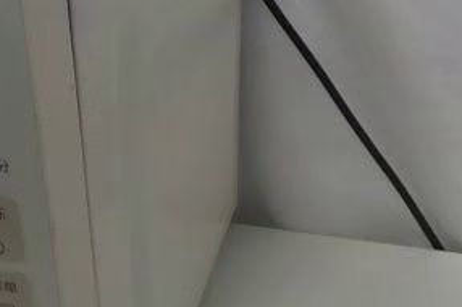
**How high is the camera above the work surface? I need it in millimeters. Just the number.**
270

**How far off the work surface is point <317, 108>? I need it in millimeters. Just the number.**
104

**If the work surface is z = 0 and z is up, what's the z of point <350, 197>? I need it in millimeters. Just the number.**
34

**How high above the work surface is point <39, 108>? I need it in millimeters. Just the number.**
210

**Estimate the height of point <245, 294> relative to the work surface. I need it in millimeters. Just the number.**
0

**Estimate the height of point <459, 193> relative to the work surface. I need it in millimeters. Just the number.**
52

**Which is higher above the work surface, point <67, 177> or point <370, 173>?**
point <67, 177>

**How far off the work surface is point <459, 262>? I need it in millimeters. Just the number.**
0

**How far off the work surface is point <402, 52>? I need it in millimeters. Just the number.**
153

